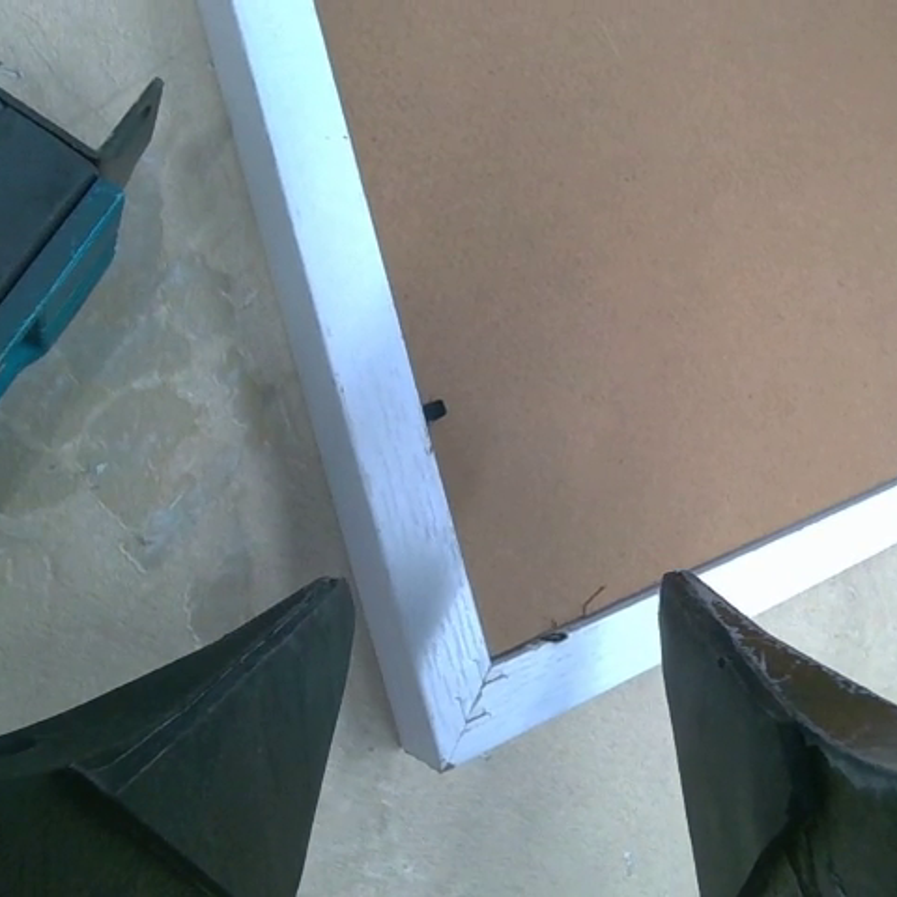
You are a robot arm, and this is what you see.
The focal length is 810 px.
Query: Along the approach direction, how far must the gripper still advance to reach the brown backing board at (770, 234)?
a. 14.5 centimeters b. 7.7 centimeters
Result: a
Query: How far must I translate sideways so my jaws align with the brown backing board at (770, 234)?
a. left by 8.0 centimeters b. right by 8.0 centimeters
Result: b
